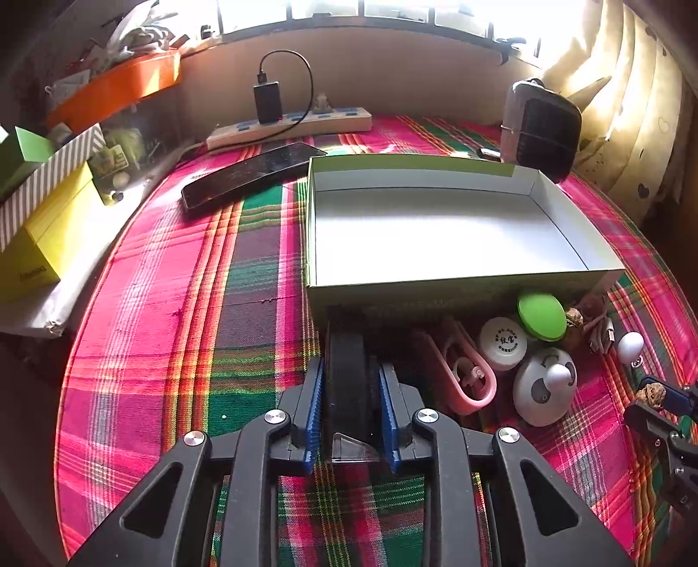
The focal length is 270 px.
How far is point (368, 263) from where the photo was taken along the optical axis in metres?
0.170

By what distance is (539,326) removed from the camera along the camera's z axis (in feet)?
0.347

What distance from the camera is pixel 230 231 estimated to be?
19.8cm

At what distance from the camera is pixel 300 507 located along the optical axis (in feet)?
0.288

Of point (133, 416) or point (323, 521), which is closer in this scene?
point (323, 521)

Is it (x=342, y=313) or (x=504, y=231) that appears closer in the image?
(x=342, y=313)

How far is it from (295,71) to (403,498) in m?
0.604

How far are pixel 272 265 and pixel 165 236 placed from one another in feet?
0.413

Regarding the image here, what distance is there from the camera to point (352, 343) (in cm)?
10.8

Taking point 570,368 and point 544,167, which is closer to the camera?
point 570,368

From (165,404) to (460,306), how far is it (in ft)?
0.551

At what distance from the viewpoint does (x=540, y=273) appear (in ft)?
0.386

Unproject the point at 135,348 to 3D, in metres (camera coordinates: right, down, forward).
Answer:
(-0.139, 0.034, 0.132)

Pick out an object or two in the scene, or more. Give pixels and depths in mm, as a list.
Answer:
- white round tin [502,344]: 112 mm
- pink clip [467,375]: 110 mm
- open green-and-white box [436,290]: 121 mm
- green lid [541,316]: 109 mm
- black phone [248,174]: 240 mm
- power strip [288,128]: 326 mm

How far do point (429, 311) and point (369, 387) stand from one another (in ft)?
0.179

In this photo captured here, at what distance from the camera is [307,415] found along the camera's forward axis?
7.9 cm

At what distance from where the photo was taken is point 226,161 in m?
0.304

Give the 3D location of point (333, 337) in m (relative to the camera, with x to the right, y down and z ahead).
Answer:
(-0.006, 0.017, 0.109)
